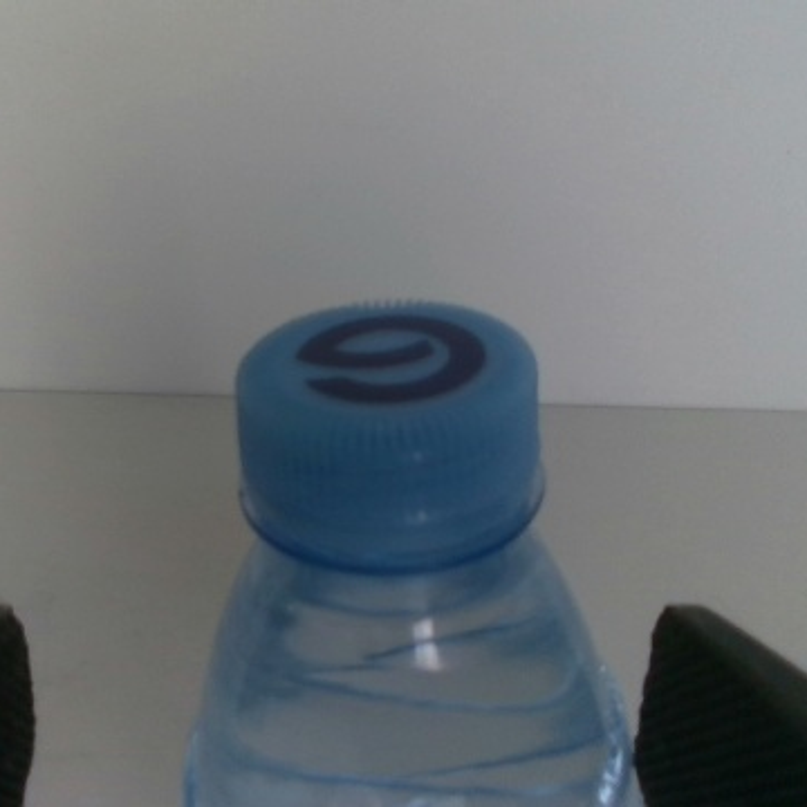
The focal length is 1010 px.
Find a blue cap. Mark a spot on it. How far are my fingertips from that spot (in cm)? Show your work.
Where the fingertips would meet: pixel (340, 672), depth ≈ 11.9 cm
Blue cap: pixel (386, 391), depth ≈ 40.7 cm
Ahead = object depth - fingertip depth = 40.7 - 11.9 = 28.8 cm
Right of the fingertips ≈ 3.4 cm
Down from the fingertips ≈ -3.6 cm
Total distance = sqrt(ahead^2 + right^2 + down^2) = sqrt(28.8^2 + 3.4^2 + (-3.6)^2) = 29.2 cm
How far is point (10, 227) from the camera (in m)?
0.423
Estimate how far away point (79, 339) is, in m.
0.447
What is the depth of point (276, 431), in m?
0.399
